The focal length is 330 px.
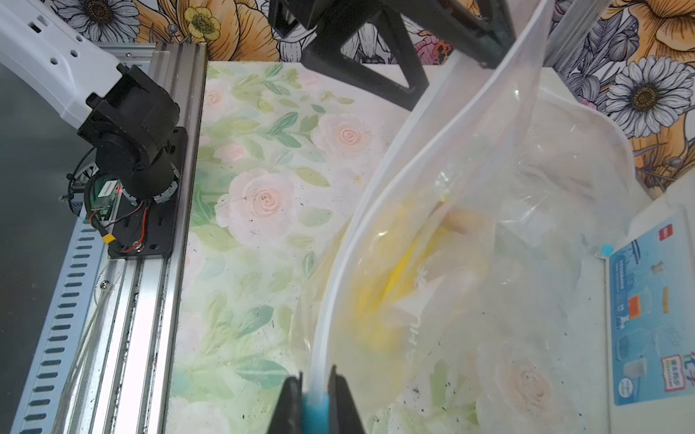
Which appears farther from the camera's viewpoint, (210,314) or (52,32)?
(210,314)

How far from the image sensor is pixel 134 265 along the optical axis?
36.0cm

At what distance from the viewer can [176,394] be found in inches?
12.27

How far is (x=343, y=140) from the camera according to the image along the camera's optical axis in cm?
51.3

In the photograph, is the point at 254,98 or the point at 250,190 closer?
the point at 250,190

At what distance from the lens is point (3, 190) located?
14.61 inches

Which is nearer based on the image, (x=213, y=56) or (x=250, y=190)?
(x=250, y=190)

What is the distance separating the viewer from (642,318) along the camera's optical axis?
1.241 ft

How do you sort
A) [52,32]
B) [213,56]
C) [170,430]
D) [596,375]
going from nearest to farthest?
[52,32] → [170,430] → [596,375] → [213,56]

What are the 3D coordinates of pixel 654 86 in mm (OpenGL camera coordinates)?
(518, 210, -604)

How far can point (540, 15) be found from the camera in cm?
14.6

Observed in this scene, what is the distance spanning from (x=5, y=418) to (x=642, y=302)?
25.32 inches

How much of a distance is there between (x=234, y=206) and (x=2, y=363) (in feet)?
0.888

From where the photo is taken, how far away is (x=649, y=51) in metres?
0.601

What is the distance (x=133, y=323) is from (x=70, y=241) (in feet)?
0.430

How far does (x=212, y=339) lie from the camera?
340mm

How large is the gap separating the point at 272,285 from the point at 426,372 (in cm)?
19.1

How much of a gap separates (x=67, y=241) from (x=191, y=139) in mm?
197

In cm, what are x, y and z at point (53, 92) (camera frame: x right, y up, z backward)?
(-26.1, 10.3, -26.0)

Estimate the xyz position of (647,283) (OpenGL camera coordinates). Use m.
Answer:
(0.323, -0.066, -0.391)

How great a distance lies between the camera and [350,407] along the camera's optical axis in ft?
0.264

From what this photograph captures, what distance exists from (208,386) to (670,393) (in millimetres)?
419

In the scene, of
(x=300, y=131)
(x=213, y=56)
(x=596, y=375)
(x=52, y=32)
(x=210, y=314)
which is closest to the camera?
(x=52, y=32)
